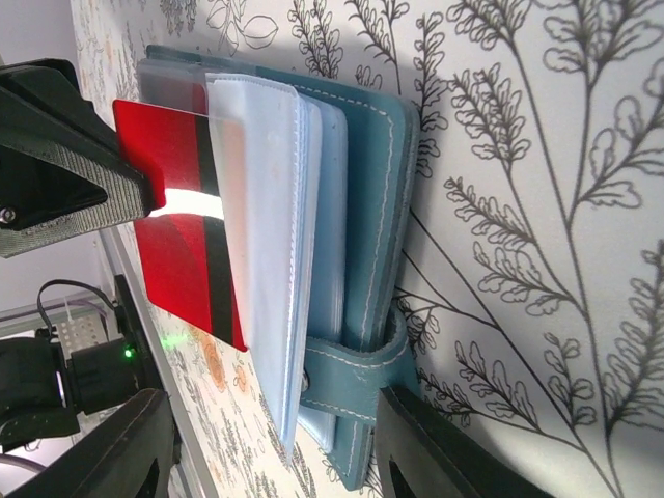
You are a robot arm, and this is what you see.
left or right: which way does the card holder at (x=383, y=139) go to reach the red credit card at (x=163, y=134)?
Answer: Left
Does forward motion of 4 cm put the gripper's fingertips on the far side of the point level with the red credit card at (x=163, y=134)? (Y/N)
Answer: N
The card holder at (x=383, y=139) is where the red credit card at (x=163, y=134) needs to go. Does it have to move closer to the camera or farther from the camera?
Answer: Closer
